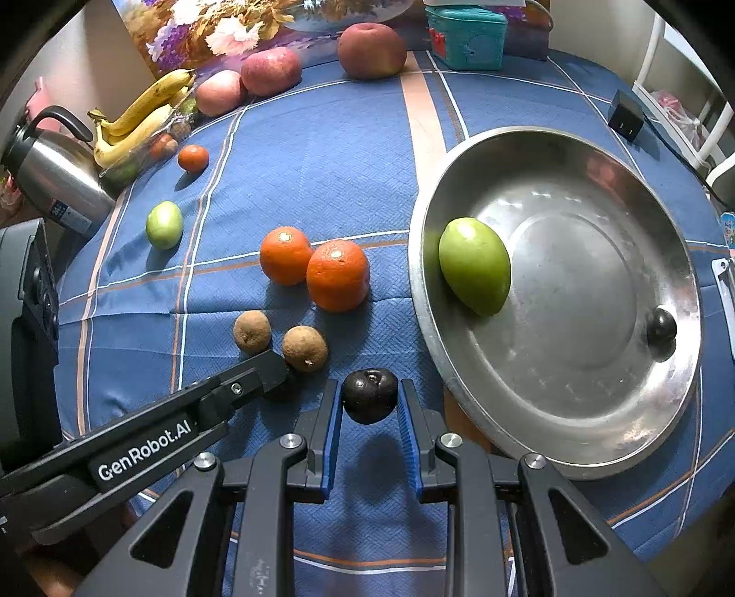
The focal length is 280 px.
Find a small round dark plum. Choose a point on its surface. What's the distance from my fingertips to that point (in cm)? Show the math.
Where the fingertips would meet: pixel (368, 393), depth ≈ 12.9 cm
Small round dark plum: pixel (370, 395), depth ≈ 11.4 cm
Forward = object depth − fingertip depth = 11.4 − 12.9 = -1.5 cm
Right of the fingertips ≈ 0.1 cm
Down from the fingertips ≈ -0.4 cm
Total distance = √(forward² + right² + down²) = √((-1.5)² + 0.1² + (-0.4)²) = 1.6 cm
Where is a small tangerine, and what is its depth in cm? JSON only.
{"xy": [192, 157], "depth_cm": 22.2}
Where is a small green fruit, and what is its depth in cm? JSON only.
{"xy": [163, 223], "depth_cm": 19.5}
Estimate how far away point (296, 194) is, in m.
0.20
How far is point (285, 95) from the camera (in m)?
0.25
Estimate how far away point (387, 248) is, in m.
0.18
